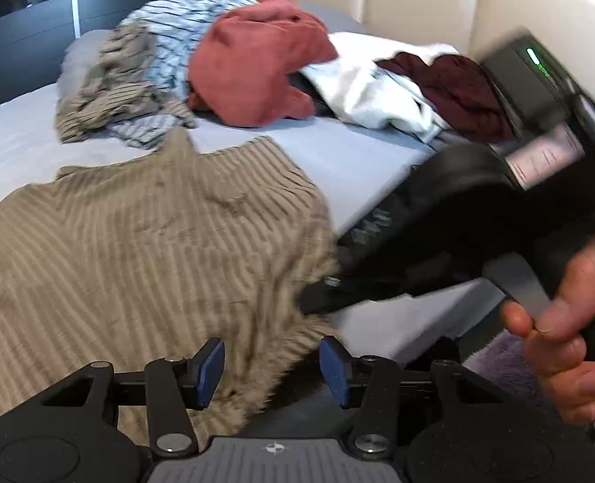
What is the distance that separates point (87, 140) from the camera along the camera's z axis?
54.9 cm

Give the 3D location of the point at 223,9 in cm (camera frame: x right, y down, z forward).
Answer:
(-14.8, -50.2, 58.7)

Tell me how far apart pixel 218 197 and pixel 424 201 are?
0.292 m

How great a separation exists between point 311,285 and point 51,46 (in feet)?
8.700

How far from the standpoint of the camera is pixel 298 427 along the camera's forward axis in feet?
0.674

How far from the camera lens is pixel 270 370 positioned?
0.700 ft

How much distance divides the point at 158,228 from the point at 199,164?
119mm

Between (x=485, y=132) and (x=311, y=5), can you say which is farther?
(x=311, y=5)

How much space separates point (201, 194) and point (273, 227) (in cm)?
10.4

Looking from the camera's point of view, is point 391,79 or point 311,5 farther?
point 311,5

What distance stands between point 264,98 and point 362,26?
788 millimetres

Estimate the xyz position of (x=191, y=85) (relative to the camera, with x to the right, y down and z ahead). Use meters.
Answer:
(-0.206, -0.317, 0.602)

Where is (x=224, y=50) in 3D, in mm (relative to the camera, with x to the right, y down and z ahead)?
(-131, -364, 555)

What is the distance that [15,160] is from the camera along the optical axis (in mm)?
500

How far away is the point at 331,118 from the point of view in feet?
2.168

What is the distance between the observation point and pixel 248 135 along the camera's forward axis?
22.06 inches

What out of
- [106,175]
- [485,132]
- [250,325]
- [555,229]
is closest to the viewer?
[555,229]

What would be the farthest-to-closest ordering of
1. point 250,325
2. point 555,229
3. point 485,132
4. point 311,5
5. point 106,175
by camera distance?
point 311,5 → point 485,132 → point 106,175 → point 250,325 → point 555,229

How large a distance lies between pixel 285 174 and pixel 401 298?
0.211 m

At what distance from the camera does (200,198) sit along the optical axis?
37.3cm

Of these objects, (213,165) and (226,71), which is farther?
(226,71)

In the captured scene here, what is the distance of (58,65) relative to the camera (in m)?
1.729

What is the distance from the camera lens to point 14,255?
26.0cm
